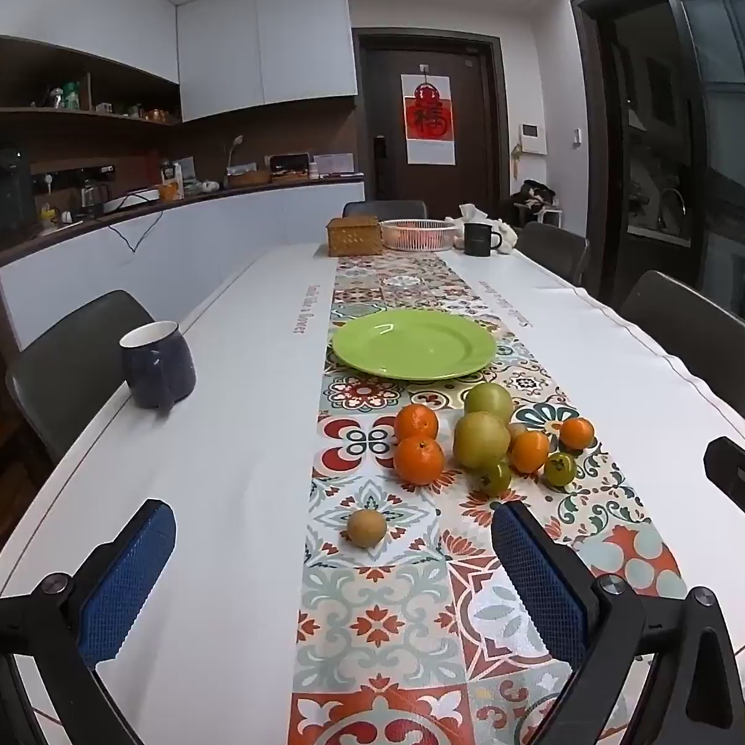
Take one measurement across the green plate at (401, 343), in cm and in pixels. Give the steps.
Physical span ≈ 21.5 cm
Opposite edges: (332, 340), (494, 349)
Span in pixels = √((494 - 332)² + (349 - 340)²) = 162 px
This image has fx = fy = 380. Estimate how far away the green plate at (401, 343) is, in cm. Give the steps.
Depth = focal length · physical span / span in pixels = 380 · 21.5 / 162 = 50.4 cm
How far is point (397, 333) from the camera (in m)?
0.550
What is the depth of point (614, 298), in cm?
174.0
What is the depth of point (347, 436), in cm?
36.8
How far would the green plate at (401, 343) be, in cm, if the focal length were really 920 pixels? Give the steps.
Depth = focal length · physical span / span in pixels = 920 · 21.5 / 162 = 122.1 cm
